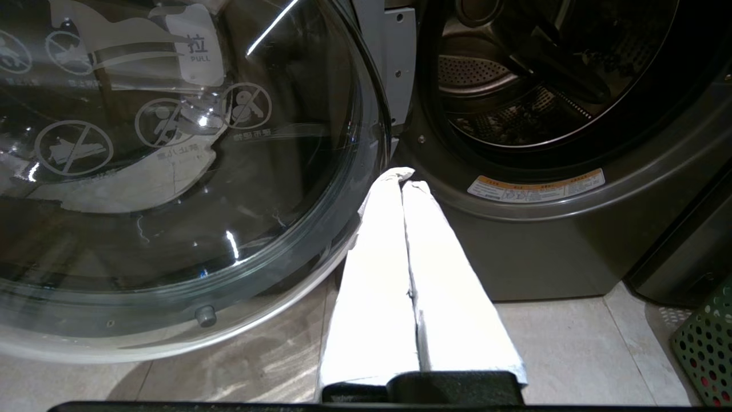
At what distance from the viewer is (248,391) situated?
0.717 m

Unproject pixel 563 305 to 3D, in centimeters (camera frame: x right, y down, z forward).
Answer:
(46.7, 22.4, 86.8)

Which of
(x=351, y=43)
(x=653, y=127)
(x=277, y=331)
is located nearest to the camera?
(x=351, y=43)

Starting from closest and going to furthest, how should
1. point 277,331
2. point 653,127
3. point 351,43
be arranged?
point 351,43
point 653,127
point 277,331

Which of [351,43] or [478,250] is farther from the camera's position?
[478,250]

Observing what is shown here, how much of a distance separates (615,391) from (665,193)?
1.326 ft

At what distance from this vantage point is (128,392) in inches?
28.02

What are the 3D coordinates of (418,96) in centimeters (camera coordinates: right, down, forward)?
(7.6, -16.2, 52.8)

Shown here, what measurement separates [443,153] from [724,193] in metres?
0.530

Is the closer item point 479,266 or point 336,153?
point 336,153

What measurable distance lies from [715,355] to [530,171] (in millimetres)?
498

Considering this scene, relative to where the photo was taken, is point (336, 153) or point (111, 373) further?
point (111, 373)

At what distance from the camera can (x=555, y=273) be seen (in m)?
0.785

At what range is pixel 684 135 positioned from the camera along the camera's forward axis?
58.2cm

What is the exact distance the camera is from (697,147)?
22.66 inches

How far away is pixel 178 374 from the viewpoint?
0.737 metres

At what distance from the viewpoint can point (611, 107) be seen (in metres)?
0.662

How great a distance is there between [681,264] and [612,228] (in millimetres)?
244

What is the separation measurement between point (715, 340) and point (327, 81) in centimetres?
83.4

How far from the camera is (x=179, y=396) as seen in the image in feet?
2.327

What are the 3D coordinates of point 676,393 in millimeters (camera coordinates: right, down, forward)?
(624, 366, 731)

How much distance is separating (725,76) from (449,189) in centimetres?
42.0

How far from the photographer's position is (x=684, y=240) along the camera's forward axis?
0.740 m
